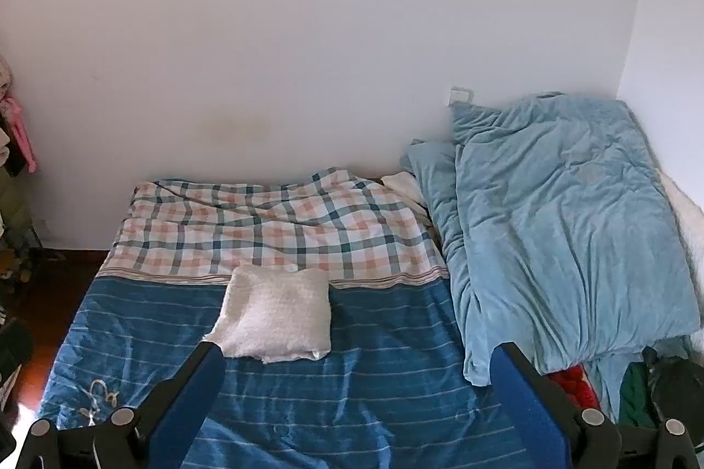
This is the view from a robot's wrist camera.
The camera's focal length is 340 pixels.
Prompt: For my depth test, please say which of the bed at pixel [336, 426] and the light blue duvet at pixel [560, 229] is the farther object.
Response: light blue duvet

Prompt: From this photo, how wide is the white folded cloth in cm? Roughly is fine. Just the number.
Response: 27

